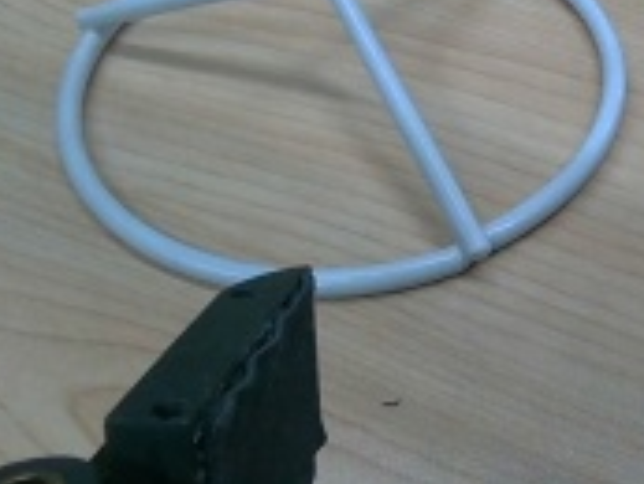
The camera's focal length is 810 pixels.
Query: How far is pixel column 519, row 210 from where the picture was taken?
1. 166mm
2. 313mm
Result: 1
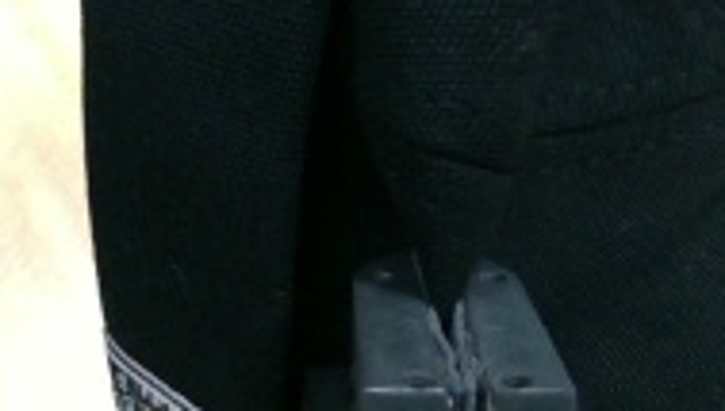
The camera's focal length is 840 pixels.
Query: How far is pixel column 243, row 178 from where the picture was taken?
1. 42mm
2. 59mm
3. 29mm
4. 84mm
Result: 4
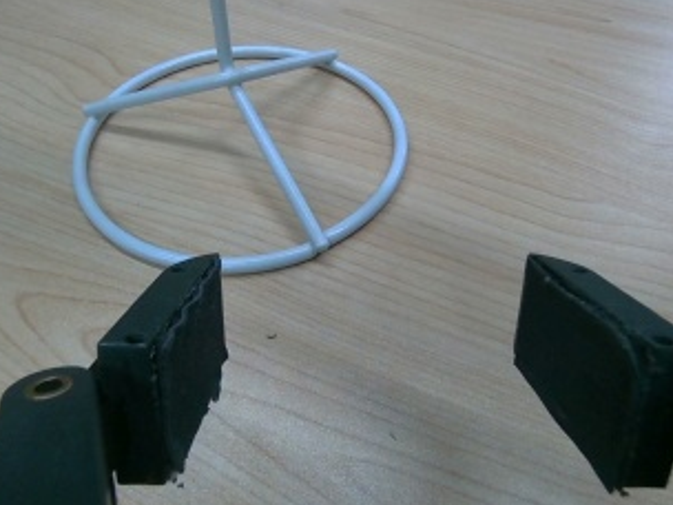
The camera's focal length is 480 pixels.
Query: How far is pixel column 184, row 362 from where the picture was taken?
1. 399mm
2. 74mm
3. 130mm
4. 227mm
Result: 2
